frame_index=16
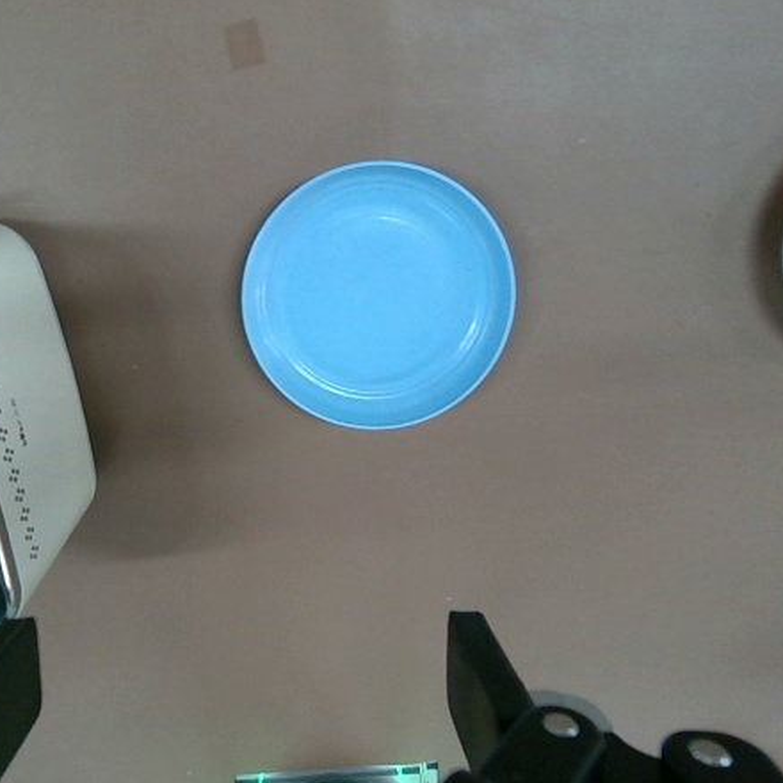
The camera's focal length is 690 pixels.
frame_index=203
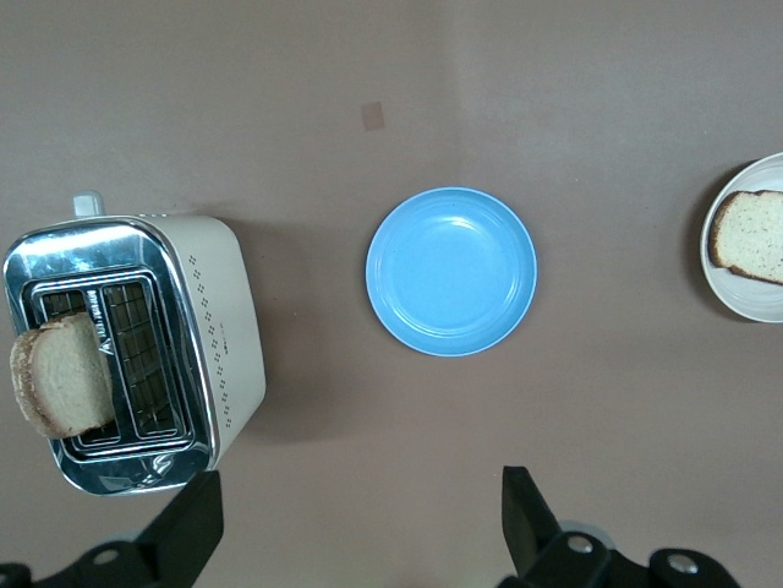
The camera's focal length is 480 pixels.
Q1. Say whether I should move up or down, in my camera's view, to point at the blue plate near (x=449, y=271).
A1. Up.

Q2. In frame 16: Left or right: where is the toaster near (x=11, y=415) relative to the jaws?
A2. Left.

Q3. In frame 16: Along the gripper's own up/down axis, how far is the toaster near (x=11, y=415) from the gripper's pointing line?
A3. Up by 11 millimetres.

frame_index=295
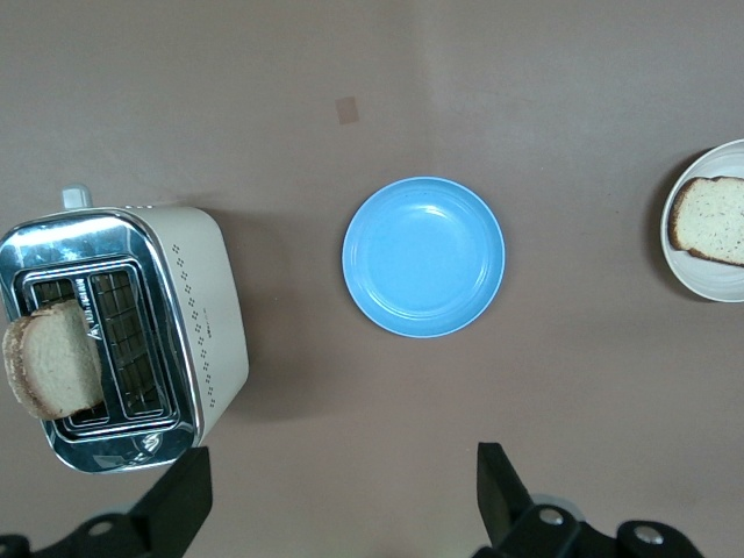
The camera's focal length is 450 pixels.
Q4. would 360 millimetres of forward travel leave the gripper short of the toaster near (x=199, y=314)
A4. Nope.

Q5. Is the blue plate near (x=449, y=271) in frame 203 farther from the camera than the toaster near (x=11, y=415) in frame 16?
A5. Yep.

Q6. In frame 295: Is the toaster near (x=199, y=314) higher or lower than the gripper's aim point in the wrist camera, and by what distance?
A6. Up by 7 millimetres.

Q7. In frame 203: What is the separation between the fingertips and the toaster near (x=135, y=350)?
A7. Approximately 338 millimetres.

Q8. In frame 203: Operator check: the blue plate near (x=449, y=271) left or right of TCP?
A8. Right.

